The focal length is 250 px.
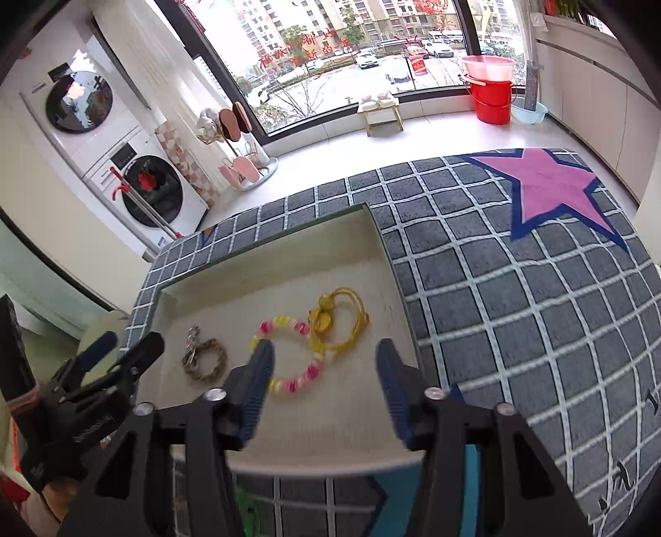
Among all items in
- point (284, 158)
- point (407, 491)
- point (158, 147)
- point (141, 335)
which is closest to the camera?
point (407, 491)

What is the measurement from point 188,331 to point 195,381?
0.231 ft

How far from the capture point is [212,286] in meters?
0.280

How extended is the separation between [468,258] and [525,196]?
11.6 centimetres

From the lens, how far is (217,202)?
1761mm

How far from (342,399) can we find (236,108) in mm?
1720

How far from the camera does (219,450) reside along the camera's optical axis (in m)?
0.054

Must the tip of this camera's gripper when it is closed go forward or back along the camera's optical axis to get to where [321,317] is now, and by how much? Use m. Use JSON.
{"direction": "forward", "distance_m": 0.075}

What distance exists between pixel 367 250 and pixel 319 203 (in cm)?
10.9

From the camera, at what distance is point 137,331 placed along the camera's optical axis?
0.323 m

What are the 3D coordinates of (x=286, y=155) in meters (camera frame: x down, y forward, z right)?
(-0.964, 1.761, -0.287)

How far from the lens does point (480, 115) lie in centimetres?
115.9

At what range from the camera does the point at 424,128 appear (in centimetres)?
132.5

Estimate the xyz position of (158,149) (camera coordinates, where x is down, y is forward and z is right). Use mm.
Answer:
(-886, 1258, -1105)

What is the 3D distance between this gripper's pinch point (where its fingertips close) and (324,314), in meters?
0.077

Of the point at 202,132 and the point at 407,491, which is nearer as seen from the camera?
the point at 407,491

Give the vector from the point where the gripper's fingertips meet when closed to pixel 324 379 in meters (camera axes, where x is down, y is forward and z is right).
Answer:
(0.036, 0.051, 0.000)

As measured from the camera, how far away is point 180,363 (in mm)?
246

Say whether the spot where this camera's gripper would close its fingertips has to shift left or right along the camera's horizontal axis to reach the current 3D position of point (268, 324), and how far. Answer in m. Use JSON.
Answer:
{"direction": "left", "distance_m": 0.050}

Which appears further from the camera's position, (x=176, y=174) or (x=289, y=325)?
(x=176, y=174)

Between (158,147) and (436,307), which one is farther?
(158,147)

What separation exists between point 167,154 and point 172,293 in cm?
162.6

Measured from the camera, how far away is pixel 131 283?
0.853 meters

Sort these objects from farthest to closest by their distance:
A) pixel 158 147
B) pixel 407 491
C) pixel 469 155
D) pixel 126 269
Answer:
pixel 158 147 → pixel 126 269 → pixel 469 155 → pixel 407 491

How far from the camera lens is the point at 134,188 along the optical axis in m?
1.103

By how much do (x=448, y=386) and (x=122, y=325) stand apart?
708mm

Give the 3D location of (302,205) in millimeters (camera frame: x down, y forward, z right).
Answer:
(-99, 315, -27)
